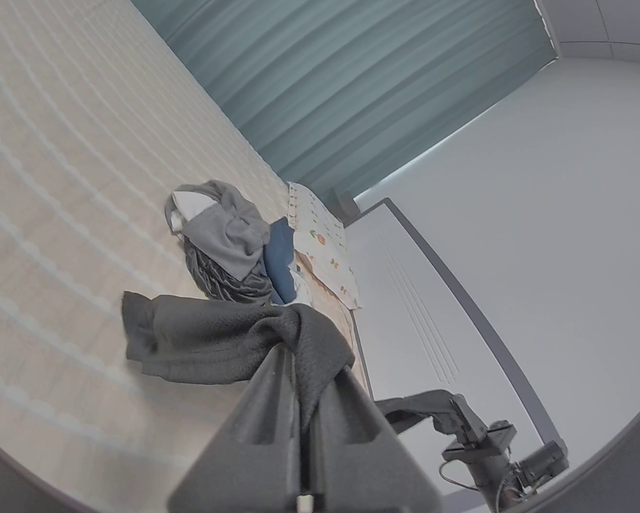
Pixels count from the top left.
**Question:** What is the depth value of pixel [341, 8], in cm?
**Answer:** About 105.5 centimeters.

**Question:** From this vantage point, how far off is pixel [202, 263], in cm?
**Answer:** About 44.3 centimeters.

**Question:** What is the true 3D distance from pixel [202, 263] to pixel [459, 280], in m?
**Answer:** About 0.853 meters.

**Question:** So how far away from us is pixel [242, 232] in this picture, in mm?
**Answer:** About 483 millimeters.

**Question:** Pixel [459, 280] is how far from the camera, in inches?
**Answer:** About 34.2 inches.

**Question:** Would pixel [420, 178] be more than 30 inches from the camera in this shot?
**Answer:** Yep.

